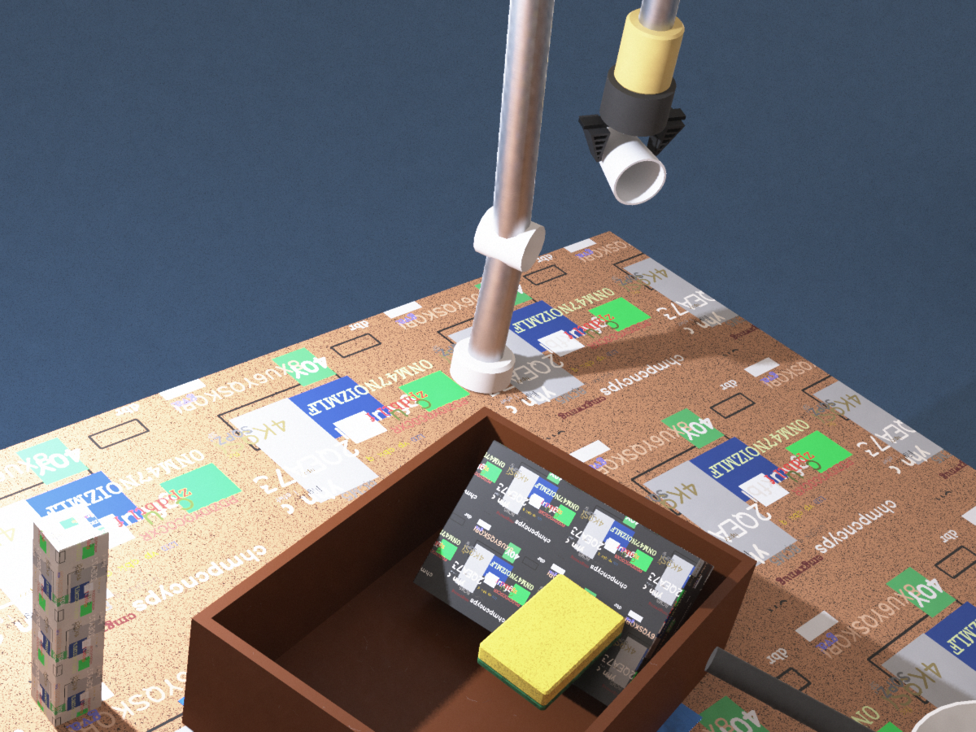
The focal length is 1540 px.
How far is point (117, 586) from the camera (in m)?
1.373
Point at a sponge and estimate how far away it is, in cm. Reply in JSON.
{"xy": [551, 641], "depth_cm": 126.4}
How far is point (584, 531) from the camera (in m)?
1.340
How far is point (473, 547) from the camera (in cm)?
136.9
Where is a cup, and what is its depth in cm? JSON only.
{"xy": [631, 168], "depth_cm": 188.6}
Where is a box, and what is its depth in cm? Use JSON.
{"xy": [571, 538], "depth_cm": 134.2}
